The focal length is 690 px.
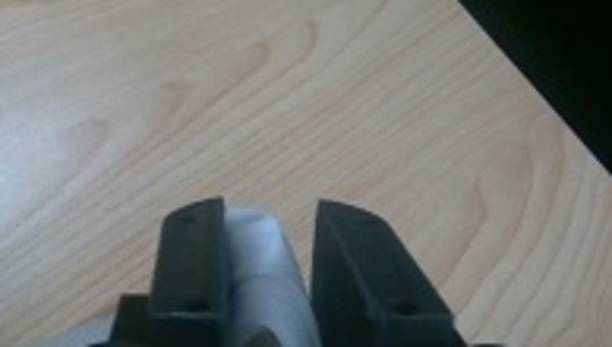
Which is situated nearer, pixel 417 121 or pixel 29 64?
pixel 29 64

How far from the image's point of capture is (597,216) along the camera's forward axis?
13.37 inches

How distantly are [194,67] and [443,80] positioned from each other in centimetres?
13.0

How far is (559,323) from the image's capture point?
0.286 metres

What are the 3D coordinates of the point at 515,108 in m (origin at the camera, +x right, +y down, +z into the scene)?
(0.099, -0.031, 0.349)

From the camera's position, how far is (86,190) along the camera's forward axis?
198 millimetres

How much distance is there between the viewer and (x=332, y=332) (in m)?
0.090

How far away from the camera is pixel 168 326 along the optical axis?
7.3 cm

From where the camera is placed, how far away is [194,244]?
9.0cm

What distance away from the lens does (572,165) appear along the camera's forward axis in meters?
0.350

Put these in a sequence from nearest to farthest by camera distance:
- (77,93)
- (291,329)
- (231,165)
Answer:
(291,329)
(77,93)
(231,165)

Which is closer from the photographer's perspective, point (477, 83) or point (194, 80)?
point (194, 80)

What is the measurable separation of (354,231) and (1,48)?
158 millimetres

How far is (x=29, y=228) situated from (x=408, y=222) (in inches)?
5.61

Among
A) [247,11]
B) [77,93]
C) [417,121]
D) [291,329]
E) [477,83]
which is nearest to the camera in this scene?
[291,329]

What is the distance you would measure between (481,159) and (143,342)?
10.10 inches

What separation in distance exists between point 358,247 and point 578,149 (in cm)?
29.8

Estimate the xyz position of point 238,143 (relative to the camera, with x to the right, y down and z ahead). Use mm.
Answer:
(-24, -10, 240)

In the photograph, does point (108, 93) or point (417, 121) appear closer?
point (108, 93)

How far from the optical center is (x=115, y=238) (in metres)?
0.195

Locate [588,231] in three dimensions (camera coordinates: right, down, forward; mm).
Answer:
(125, 27, 328)

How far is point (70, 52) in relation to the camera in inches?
8.66

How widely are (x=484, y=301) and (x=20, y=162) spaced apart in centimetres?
17.5
